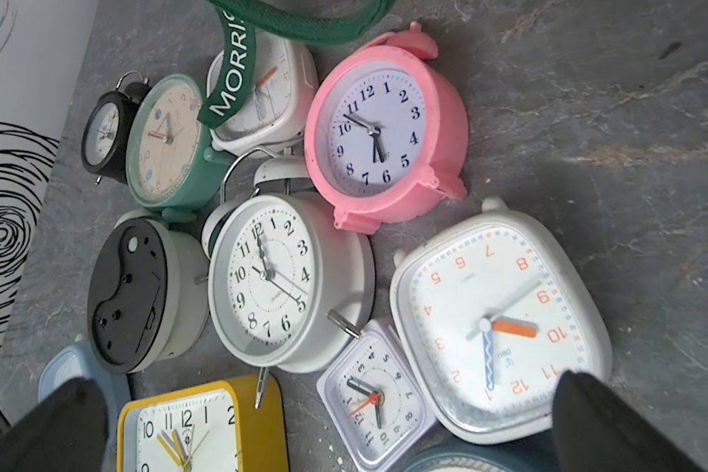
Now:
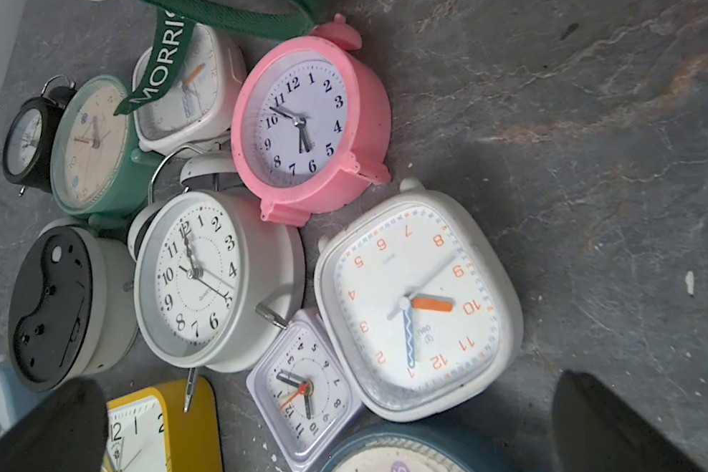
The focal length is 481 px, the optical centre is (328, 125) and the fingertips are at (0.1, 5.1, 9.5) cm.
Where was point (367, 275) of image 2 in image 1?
[444, 292]
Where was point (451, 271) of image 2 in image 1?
[536, 296]
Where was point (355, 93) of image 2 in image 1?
[433, 106]
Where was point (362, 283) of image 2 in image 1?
[439, 300]
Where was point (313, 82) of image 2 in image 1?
[388, 92]
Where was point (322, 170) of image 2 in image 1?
[398, 182]
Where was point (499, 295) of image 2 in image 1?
[588, 325]
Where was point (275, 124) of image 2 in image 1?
[348, 131]
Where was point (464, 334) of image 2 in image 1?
[548, 362]
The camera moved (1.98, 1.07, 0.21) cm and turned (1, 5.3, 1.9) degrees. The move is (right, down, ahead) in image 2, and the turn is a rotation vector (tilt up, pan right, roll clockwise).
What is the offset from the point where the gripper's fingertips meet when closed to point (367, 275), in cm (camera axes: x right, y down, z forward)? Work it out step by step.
In image 1: (444, 292)
Lens distortion: small
Corrected for the turn = (444, 292) rotated by (-1, -5.3, -1.9) degrees = (404, 295)
Parallax in x = 404 - 367 = 37 px
Pixels from centre = 404 - 328 = 76 px
Depth = (focal length × move right - pixels from centre × move ahead) / parallax = (481 × 1.98 - 76 × 0.21) / 37 = (952.38 - 15.96) / 37 = 936.42 / 37 = 25.3 cm
Right of the camera ≈ 2.1 cm
Down from the camera ≈ 7.4 cm
From the fingertips = (right, down, depth) - fingertips = (2.1, 7.4, 25.3) - (0.1, 5.1, 9.5) = (2.0, 2.3, 15.8) cm
If I closed now, would that point be between the fingertips? no
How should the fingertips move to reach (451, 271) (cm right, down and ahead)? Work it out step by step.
In image 1: (536, 296)
Lens distortion: small
Corrected for the turn = (536, 296) rotated by (-1, -5.3, -1.9) degrees = (492, 293)
Parallax in x = 492 - 451 = 41 px
Pixels from centre = 492 - 328 = 164 px
Depth = (focal length × move right - pixels from centre × move ahead) / parallax = (481 × 1.98 - 164 × 0.21) / 41 = (952.38 - 34.44) / 41 = 917.94 / 41 = 22.4 cm
Right of the camera ≈ 5.8 cm
Down from the camera ≈ 6.3 cm
From the fingertips = (right, down, depth) - fingertips = (5.8, 6.3, 22.4) - (0.1, 5.1, 9.5) = (5.7, 1.2, 12.9) cm
If I closed now, would that point be between the fingertips? no
